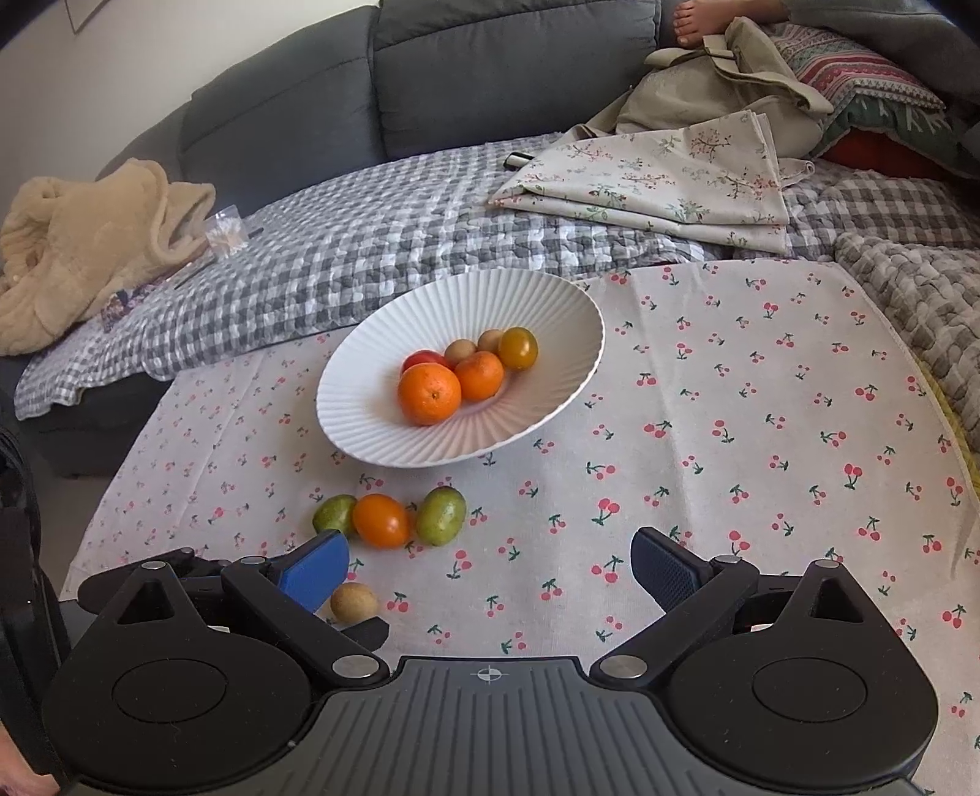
**Question:** Tell me which of the orange tomato and the white ribbed plate sits nearer to the lens.
**Answer:** orange tomato

**Question:** Planning a pinch grasp on the orange tomato: how wide is it? In mm, please. Number only.
**Answer:** 36

**Question:** How far does the small brown fruit seen at <353, 602> lie from the point of view of this shot? In mm, please. Number only.
**Answer:** 227

